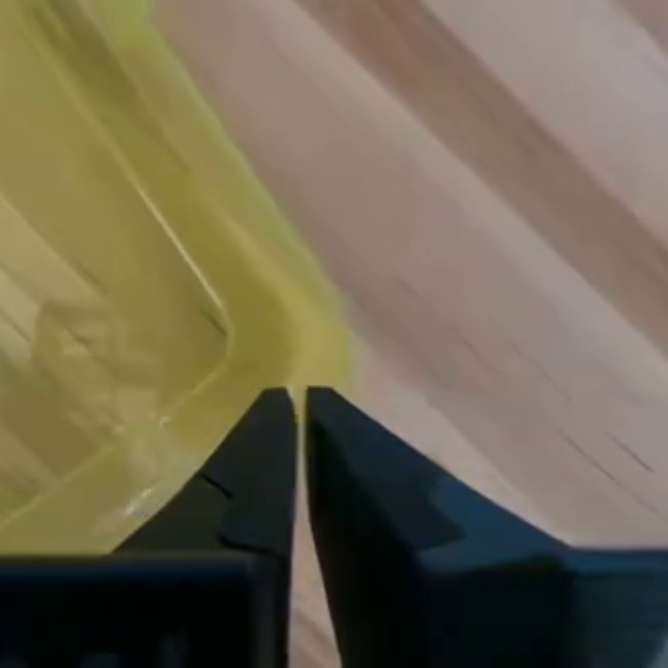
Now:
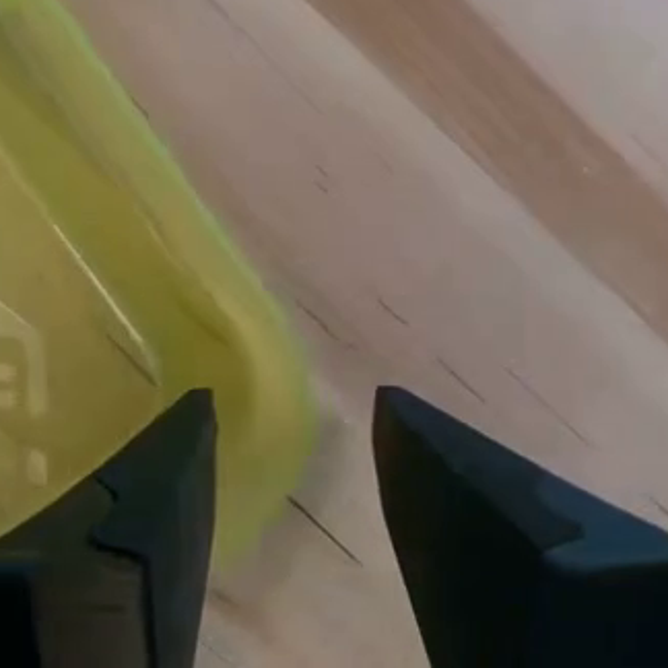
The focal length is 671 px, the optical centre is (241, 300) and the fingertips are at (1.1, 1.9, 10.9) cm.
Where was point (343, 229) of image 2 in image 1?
[375, 223]
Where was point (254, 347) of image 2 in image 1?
[305, 310]
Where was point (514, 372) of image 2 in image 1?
[506, 337]
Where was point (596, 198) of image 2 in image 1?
[570, 203]
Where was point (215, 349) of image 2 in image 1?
[275, 311]
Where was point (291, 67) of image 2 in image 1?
[337, 99]
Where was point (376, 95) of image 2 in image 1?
[399, 122]
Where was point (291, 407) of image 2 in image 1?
[335, 352]
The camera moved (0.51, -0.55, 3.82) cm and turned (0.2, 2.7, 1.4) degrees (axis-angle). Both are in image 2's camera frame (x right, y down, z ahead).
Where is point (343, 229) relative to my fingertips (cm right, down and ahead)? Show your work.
In image 1: (375, 223)
Lens distortion: small
Without the rotation = (375, 223) rotated by (-0.2, -2.7, -1.4) degrees = (340, 223)
Disparity in y = 223 − 229 = -6 px, too small to triangulate
Depth by eye ≈ 11.6 cm
Right of the camera = (x − centre x) × depth / focal length = (343 − 241) × 11.6 / 671 = 1.8 cm
Down from the camera = (y − centre y) × depth / focal length = (229 − 300) × 11.6 / 671 = -1.2 cm
Offset = (right, down, depth) − fingertips = (1.8, -1.2, 11.6) − (1.1, 1.9, 10.9) = (0.7, -3.1, 0.7) cm
Between the fingers? no
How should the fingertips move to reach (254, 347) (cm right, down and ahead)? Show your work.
In image 1: (305, 310)
Lens distortion: small
Without the rotation = (305, 310) rotated by (-0.2, -2.7, -1.4) degrees = (273, 311)
Disparity in y = 311 − 347 = -36 px
Pixels from centre = 311 − 300 = 11 px
Depth = (focal length × move down − pixels from centre × move ahead) / disparity = (671 × (-0.55) − 11 × 3.82) / (-36) = (-369.05 − 42.02) / (-36) = -411.07 / (-36) = 11.4 cm
Right of the camera = (x − centre x) × depth / focal length = (254 − 241) × 11.4 / 671 = 0.2 cm
Down from the camera = (y − centre y) × depth / focal length = (347 − 300) × 11.4 / 671 = 0.8 cm
Offset = (right, down, depth) − fingertips = (0.2, 0.8, 11.4) − (1.1, 1.9, 10.9) = (-0.9, -1.1, 0.5) cm
Between the fingers? maybe
